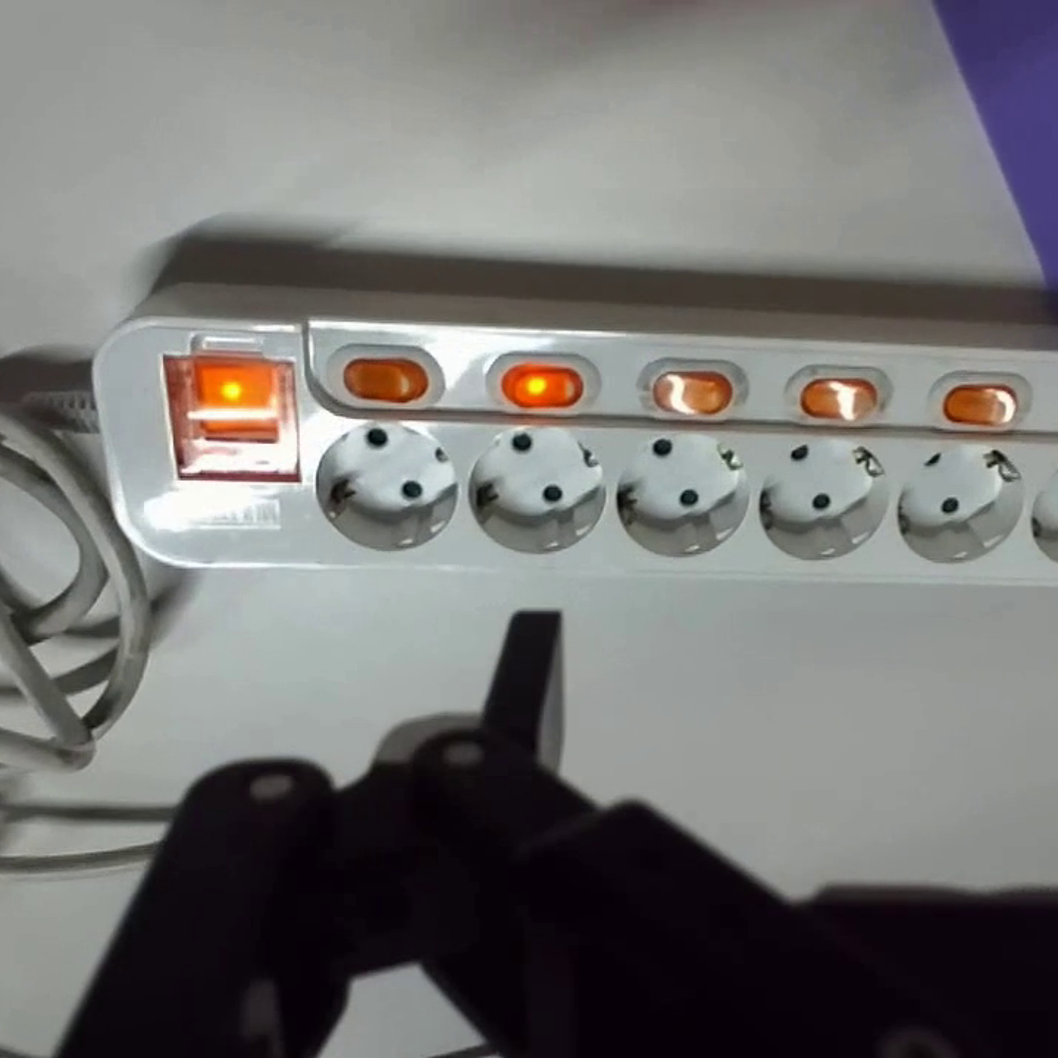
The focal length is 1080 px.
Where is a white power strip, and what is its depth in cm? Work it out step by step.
Position in the image: (346, 428)
Endpoints: (645, 572), (651, 310)
Size in the image = √((651 - 645)² + (572 - 310)²) = 262 px
Real size ≈ 7.7 cm
Depth = focal length · real size / size in the image = 1080 · 7.7 / 262 = 31.7 cm
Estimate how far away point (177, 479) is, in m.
0.296
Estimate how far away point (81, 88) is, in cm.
28.6
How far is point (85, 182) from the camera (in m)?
0.296
